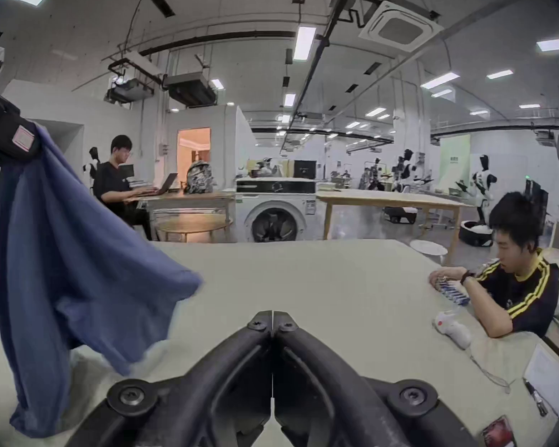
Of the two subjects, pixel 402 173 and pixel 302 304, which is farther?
pixel 402 173

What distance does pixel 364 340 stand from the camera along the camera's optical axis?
0.374 metres

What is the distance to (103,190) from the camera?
1.261 metres

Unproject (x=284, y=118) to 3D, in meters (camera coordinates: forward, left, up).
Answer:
(7.889, -0.246, 4.468)

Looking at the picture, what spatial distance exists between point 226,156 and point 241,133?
128.9 centimetres

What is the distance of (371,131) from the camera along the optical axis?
307.58 inches

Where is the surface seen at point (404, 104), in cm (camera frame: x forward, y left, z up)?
(498.7, -403.9, 378.9)

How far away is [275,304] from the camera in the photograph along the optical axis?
51.1 cm

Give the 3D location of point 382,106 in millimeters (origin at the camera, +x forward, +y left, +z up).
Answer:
(6388, -4020, 4499)

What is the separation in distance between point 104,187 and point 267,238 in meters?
1.473

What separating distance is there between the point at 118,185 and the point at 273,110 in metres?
7.879

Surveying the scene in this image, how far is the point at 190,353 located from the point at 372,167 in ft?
23.529

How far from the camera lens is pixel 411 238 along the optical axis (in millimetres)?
3070

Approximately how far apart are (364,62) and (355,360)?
8.381 meters

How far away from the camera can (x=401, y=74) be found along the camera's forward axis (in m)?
4.676

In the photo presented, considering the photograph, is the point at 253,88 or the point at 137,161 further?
the point at 253,88

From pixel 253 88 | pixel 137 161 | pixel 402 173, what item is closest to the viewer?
pixel 402 173

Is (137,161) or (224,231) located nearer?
(224,231)

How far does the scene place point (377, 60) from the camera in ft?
16.514

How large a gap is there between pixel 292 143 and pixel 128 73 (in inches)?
256.66

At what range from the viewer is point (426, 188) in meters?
3.974

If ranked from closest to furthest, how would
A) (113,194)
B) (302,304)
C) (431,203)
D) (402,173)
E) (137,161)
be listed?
(302,304)
(113,194)
(431,203)
(402,173)
(137,161)

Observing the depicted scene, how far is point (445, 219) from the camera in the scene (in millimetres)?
3743
